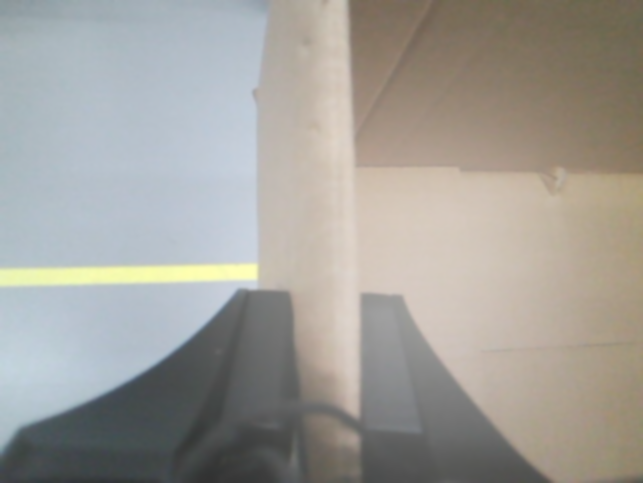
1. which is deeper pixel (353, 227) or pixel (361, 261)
pixel (361, 261)
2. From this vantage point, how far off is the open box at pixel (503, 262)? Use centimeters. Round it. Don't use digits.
thirty-six centimetres
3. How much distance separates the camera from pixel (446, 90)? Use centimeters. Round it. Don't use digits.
twenty-seven centimetres
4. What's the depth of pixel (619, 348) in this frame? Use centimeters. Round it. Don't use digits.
thirty-six centimetres
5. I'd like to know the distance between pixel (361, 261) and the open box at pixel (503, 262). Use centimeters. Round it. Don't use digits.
ten centimetres
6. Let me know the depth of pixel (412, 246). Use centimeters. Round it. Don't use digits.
thirty-five centimetres
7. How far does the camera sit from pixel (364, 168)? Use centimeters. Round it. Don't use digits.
thirty-six centimetres
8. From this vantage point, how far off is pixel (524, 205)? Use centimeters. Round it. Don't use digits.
thirty-eight centimetres
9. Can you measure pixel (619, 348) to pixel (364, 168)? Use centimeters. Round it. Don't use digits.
twenty-two centimetres
